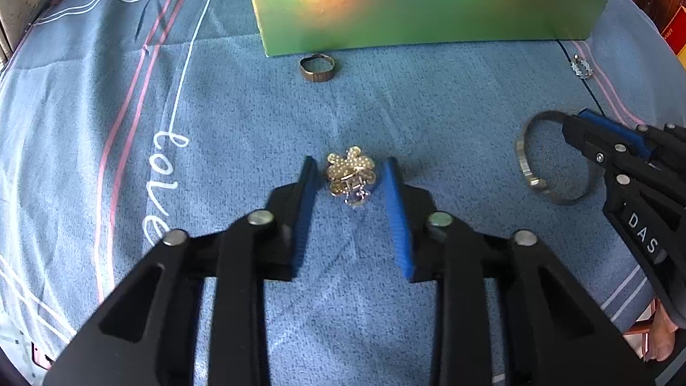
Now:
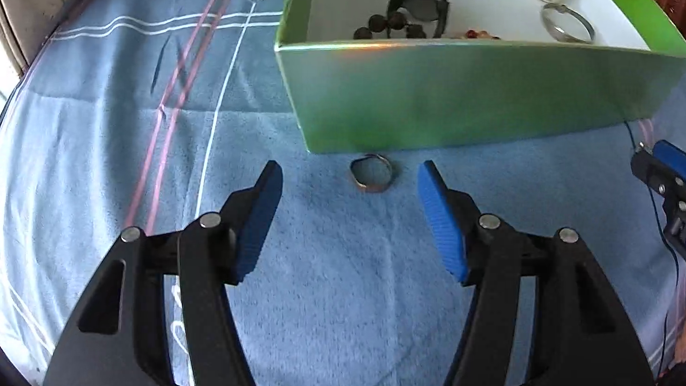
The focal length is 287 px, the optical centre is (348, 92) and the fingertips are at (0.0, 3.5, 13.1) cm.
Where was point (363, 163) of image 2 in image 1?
[311, 61]
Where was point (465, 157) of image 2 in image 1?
[399, 55]
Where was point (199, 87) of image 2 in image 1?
[176, 29]
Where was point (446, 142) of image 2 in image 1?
[381, 42]
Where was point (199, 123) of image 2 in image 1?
[177, 52]
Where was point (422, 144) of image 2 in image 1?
[361, 45]
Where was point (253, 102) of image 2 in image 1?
[222, 32]
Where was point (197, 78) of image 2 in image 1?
[175, 23]
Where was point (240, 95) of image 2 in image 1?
[212, 29]
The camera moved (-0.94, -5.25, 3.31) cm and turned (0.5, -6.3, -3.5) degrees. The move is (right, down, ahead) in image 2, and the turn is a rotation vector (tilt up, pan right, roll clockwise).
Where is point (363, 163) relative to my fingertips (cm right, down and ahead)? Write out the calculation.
In image 1: (311, 61)
Lens distortion: small
Corrected for the turn = (311, 61) rotated by (-0.5, 6.3, 3.5) degrees = (345, 63)
Shift in y = 63 - 163 = -100 px
Pixels from centre = 63 - 92 = -29 px
Depth = (focal length * move down - pixels from centre * move ahead) / shift = (287 * (-5.25) - (-29) * 3.31) / (-100) = (-1506.75 - (-95.99)) / (-100) = -1410.76 / (-100) = 14.1 cm
Right of the camera = (x - centre x) * depth / focal length = (363 - 348) * 14.1 / 287 = 0.7 cm
Down from the camera = (y - centre y) * depth / focal length = (163 - 92) * 14.1 / 287 = 3.5 cm
From the fingertips = (right, down, depth) - fingertips = (0.7, 3.5, 14.1) - (0.0, 3.5, 13.1) = (0.7, 0.0, 1.0) cm
Would closing now pinch that exact spot? maybe
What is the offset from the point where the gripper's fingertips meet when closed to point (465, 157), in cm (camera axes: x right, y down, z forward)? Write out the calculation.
In image 1: (399, 55)
Lens distortion: small
Corrected for the turn = (399, 55) rotated by (-0.5, 6.3, 3.5) degrees = (434, 61)
Shift in y = 61 - 157 = -96 px
Pixels from centre = 61 - 92 = -31 px
Depth = (focal length * move down - pixels from centre * move ahead) / shift = (287 * (-5.25) - (-31) * 3.31) / (-96) = (-1506.75 - (-102.61)) / (-96) = -1404.14 / (-96) = 14.6 cm
Right of the camera ~ 6.5 cm
Down from the camera ~ 3.6 cm
From the fingertips = (right, down, depth) - fingertips = (6.5, 3.6, 14.6) - (0.0, 3.5, 13.1) = (6.5, 0.1, 1.5) cm
Would closing now pinch that exact spot? no
